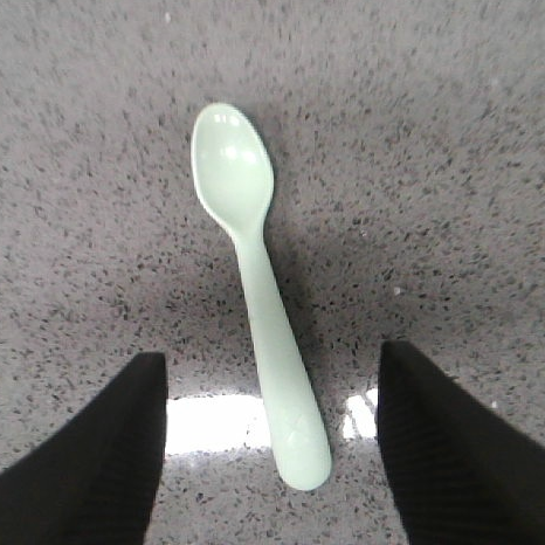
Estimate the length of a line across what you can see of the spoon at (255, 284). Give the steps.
Real span: about 15.6 cm
Edge pixels: (218, 103), (297, 489)
Apparent span = sqrt((297 - 218)^2 + (489 - 103)^2) = 394 px
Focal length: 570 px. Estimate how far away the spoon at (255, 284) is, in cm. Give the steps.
Distance = focal length * real span / apparent span = 570 * 15.6 / 394 = 22.6 cm
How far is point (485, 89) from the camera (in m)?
0.239
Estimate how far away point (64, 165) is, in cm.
24.8
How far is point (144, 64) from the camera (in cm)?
25.1
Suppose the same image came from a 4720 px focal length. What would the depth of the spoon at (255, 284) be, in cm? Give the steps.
Distance = focal length * real span / apparent span = 4720 * 15.6 / 394 = 186.9 cm
